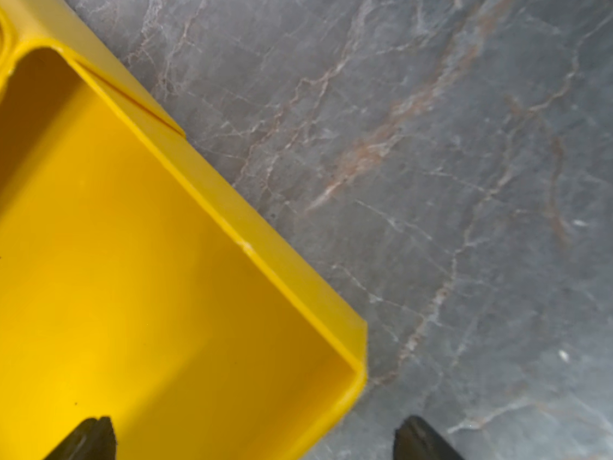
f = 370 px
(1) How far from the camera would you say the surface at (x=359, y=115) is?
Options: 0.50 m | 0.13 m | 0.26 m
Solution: 0.13 m
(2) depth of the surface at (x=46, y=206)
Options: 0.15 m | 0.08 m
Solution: 0.15 m
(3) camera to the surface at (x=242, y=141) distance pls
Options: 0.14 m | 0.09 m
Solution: 0.14 m
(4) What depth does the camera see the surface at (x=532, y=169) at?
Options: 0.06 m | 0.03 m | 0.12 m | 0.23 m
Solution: 0.12 m
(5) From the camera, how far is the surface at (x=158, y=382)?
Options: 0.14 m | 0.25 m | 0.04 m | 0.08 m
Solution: 0.14 m
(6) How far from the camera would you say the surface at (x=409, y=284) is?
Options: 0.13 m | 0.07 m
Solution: 0.13 m
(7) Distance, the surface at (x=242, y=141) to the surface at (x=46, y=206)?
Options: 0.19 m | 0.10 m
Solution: 0.10 m
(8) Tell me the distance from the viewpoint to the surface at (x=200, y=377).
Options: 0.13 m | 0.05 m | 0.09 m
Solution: 0.13 m
